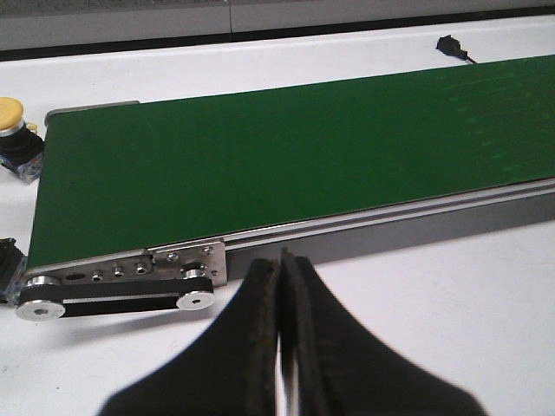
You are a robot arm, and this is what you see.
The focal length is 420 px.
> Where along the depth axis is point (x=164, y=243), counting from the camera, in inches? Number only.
11.6
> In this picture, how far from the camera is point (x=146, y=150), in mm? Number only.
347
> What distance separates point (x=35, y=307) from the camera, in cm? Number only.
26.8
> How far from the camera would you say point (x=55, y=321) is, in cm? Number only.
33.0
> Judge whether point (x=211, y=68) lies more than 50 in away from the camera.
No
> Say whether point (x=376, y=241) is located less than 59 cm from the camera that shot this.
Yes
